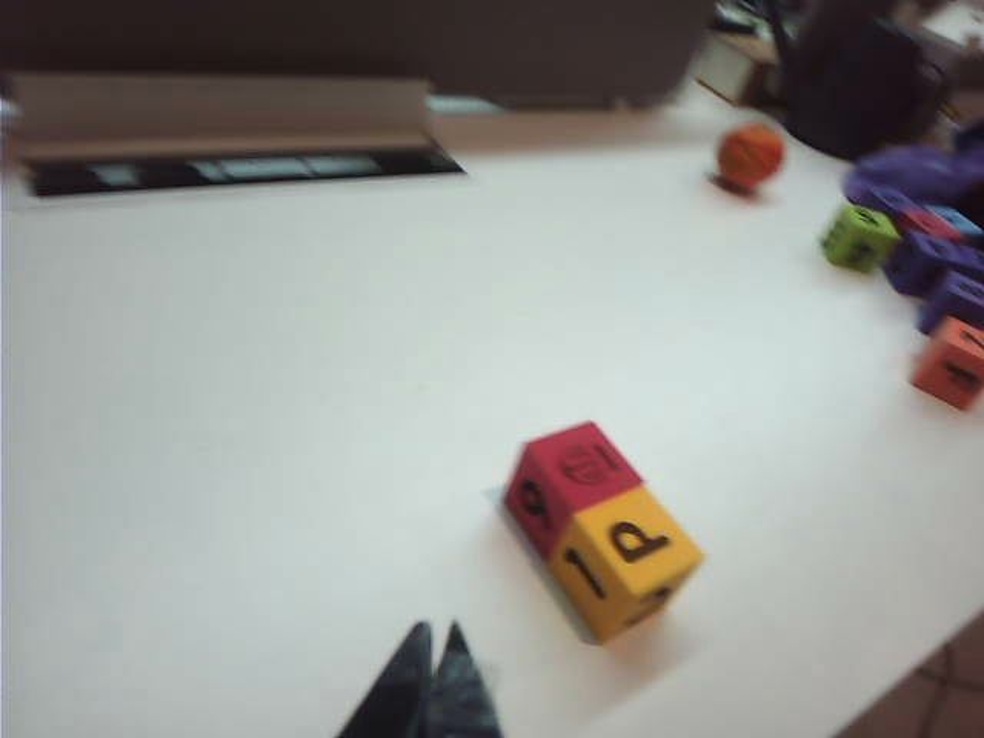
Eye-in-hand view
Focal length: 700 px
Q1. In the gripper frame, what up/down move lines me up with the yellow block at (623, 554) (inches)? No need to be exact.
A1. Move 7 inches down.

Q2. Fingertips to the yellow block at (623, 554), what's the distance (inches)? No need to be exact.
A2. 10 inches in a straight line.

